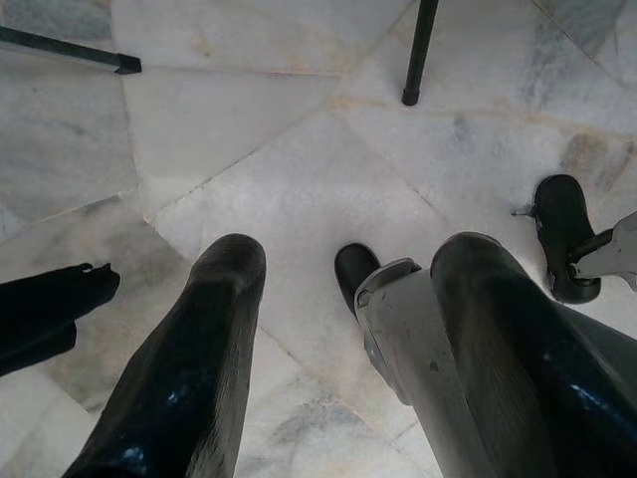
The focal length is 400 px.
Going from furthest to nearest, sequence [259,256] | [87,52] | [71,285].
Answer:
[87,52] > [71,285] > [259,256]

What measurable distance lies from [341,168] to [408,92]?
14.3 centimetres

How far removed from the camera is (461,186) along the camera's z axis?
60.0 cm

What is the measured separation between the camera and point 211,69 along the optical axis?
23.31 inches

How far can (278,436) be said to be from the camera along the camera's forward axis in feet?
2.035

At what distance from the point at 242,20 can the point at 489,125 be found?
1.295ft

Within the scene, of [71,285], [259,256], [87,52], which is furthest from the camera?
[87,52]

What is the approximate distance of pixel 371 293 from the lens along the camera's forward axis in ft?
1.090

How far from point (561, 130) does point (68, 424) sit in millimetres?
887

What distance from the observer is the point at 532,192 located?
600 millimetres

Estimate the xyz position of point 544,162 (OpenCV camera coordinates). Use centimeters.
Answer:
(33.3, -11.4, 59.5)

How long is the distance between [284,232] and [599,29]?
1.777 feet

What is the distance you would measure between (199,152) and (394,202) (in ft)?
0.983

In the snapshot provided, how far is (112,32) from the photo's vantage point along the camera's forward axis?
1.935ft

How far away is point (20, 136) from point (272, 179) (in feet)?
1.277

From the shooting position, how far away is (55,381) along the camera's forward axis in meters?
0.629

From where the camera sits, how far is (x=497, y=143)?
0.594 m

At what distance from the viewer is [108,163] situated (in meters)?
0.595

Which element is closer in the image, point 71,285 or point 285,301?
point 71,285

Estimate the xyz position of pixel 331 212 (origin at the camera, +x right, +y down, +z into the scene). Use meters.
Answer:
(0.016, -0.040, 0.605)

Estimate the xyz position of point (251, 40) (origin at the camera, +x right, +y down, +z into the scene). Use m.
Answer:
(-0.103, -0.292, 0.587)

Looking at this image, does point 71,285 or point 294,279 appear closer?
point 71,285

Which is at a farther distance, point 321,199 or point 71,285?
point 321,199
